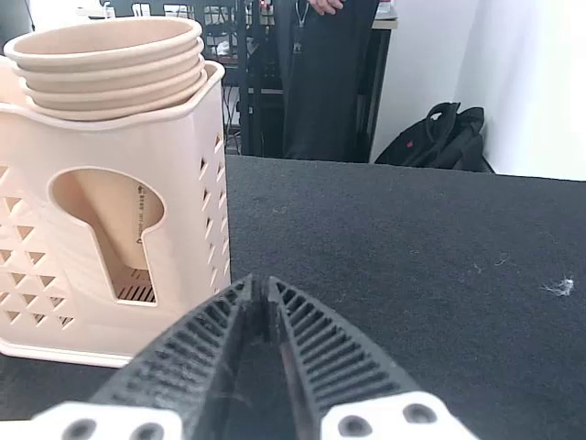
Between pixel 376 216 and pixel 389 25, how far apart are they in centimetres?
138.9

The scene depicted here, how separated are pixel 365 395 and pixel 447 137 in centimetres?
149.5

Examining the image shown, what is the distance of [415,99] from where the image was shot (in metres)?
1.755

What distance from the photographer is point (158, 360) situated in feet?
0.304

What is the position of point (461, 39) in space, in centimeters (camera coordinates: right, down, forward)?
(66.4, -66.7, 159.3)

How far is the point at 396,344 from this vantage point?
0.269 metres

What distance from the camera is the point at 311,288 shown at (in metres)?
0.302

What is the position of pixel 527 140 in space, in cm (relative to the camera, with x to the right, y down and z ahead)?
(69.7, -21.6, 121.3)

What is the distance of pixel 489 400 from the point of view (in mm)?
242

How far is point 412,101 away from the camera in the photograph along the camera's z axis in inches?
69.35

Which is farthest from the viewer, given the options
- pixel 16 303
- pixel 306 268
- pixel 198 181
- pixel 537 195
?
pixel 537 195

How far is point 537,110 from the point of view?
1169mm

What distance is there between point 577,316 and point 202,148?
284 millimetres

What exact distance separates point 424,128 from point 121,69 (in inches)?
58.38

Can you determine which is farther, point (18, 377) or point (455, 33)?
point (455, 33)

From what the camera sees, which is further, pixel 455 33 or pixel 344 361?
pixel 455 33

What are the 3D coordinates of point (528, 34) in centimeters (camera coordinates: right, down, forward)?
(70.1, -52.5, 121.1)

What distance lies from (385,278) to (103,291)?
0.196 m

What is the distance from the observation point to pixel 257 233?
1.162ft

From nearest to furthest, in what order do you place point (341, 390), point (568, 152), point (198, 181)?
point (341, 390)
point (198, 181)
point (568, 152)

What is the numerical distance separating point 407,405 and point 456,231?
31.5 centimetres

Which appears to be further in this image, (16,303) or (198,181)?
(16,303)

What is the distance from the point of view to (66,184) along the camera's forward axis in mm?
185
